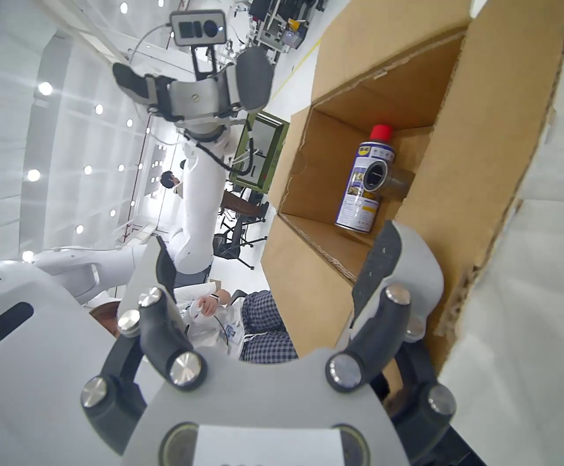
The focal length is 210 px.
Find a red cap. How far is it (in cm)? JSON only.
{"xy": [381, 131], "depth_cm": 37.1}
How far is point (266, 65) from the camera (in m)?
0.204
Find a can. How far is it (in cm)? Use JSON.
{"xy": [365, 180], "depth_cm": 34.2}
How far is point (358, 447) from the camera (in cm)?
4.4
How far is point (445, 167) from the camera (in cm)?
14.1
